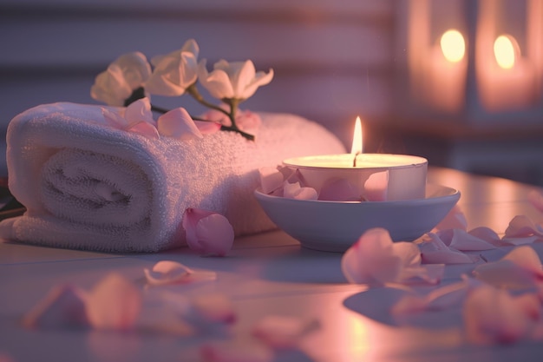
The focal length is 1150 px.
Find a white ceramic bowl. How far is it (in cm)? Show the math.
Position in the image: (356, 218)
Edges: (273, 221), (450, 209)
Apparent span = √((450 - 273)² + (221 - 209)²) = 177 px
Actual span ≈ 9.6 cm
Distance = focal length × actual span / apparent span = 1150 × 9.6 / 177 = 62.4 cm
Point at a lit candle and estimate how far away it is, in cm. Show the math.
Position in the image: (366, 172)
Edges: (283, 161), (425, 179)
Apparent span = √((425 - 283)² + (179 - 161)²) = 143 px
Actual span ≈ 7.9 cm
Distance = focal length × actual span / apparent span = 1150 × 7.9 / 143 = 63.5 cm
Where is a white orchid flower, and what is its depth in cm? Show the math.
Position in the image: (232, 79)
Edges: (199, 78), (271, 80)
Apparent span = √((271 - 199)² + (80 - 78)²) = 72 px
Actual span ≈ 4.5 cm
Distance = focal length × actual span / apparent span = 1150 × 4.5 / 72 = 71.9 cm
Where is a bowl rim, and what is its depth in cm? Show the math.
Position in the image: (387, 202)
Edges: (255, 195), (460, 195)
Apparent span = 460 - 255 = 205 px
Actual span ≈ 11.7 cm
Distance = focal length × actual span / apparent span = 1150 × 11.7 / 205 = 65.6 cm
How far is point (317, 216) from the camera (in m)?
0.615
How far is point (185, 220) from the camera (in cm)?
63.9
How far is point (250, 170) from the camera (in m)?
0.705
